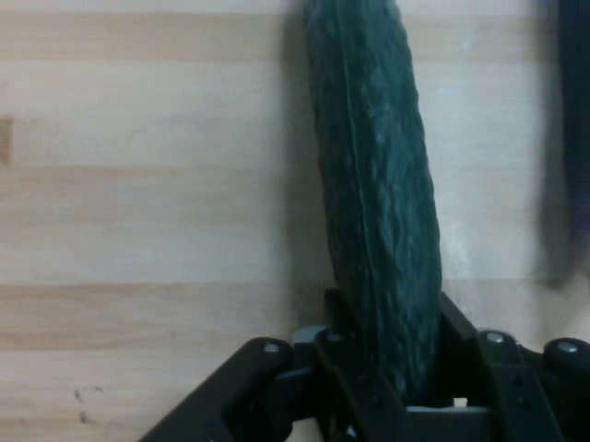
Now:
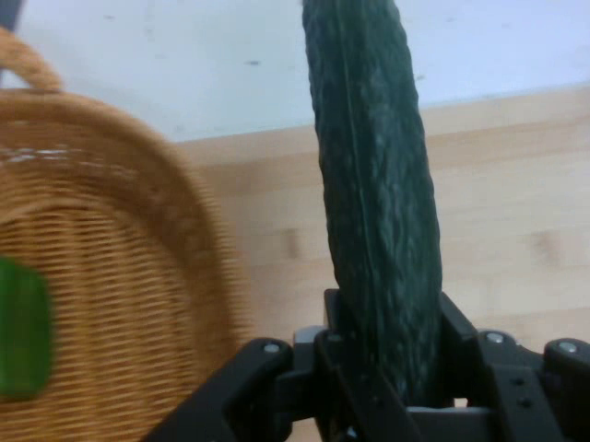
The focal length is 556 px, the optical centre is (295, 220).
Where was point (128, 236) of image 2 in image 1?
out of view
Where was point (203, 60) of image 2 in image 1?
out of view
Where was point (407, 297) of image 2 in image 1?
moved
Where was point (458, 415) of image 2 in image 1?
on the gripper
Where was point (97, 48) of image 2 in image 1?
out of view
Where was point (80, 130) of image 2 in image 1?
out of view
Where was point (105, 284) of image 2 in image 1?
out of view
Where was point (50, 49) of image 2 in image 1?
out of view
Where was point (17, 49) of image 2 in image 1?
out of view
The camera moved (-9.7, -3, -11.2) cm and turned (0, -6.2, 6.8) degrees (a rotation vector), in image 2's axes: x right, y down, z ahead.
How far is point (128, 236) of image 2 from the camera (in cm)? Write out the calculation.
Same point in image 1: out of view, so can't triangulate
Estimated depth ≈ 35.6 cm
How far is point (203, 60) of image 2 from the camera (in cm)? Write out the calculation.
Same point in image 1: out of view, so can't triangulate
Estimated depth ≈ 40.6 cm
